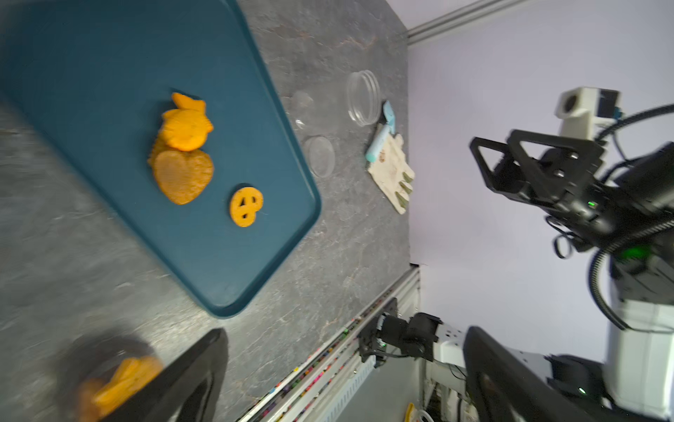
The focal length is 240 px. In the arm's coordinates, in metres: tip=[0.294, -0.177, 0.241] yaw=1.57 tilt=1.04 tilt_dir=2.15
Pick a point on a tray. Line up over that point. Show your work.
Tray: pixel (97, 60)
Where the gripper would land: (150, 270)
Error right in the image ≈ -0.039 m
Error up in the image ≈ 0.164 m
Image right, in the arm's axes = (cos(yaw), sin(yaw)) = (cos(1.57), sin(1.57)) = (0.001, 1.000)
Image up, in the arm's axes = (-sin(yaw), cos(yaw)) = (-1.000, 0.001)
Move = error right × image right + error up × image up = -0.039 × (0.001, 1.000) + 0.164 × (-1.000, 0.001) = (-0.164, -0.039) m
New position = tip + move = (0.294, -0.177) + (-0.164, -0.039) = (0.130, -0.216) m
Length of the move = √((-0.164)² + (-0.039)²) = 0.169 m
Lined up already (within 0.02 m)? 0.169 ≥ 0.02, so no
